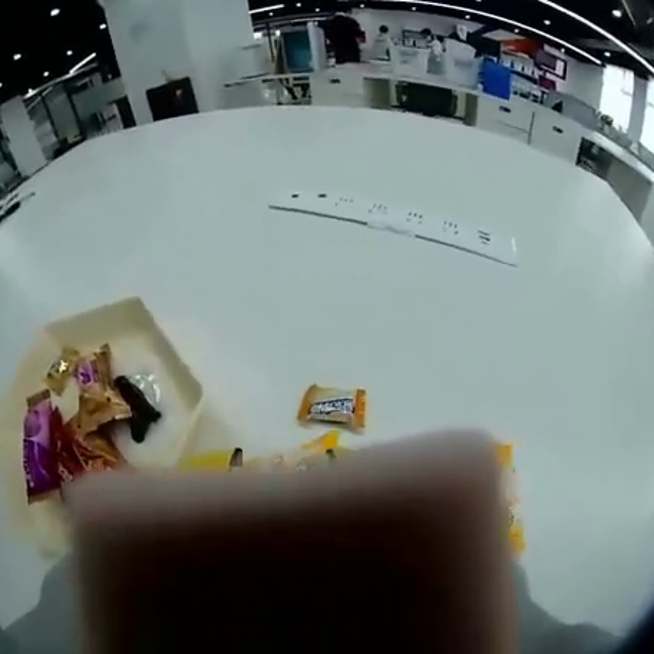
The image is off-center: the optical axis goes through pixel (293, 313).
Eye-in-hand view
Relative to the camera, where is the orange wrapped snack? Axes are x right, y down, z forward; units are millimetres.

27, 55, 178

